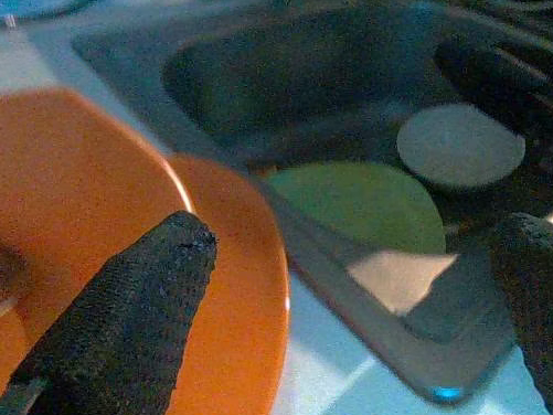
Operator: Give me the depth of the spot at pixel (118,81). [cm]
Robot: 36.4 cm
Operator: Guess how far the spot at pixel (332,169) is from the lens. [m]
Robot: 0.556 m
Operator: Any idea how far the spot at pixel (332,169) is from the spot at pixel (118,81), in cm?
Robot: 28.1 cm
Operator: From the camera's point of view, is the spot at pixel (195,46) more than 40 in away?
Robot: no
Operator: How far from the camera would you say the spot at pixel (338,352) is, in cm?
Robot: 20.7 cm
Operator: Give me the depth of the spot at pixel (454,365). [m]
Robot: 0.201 m
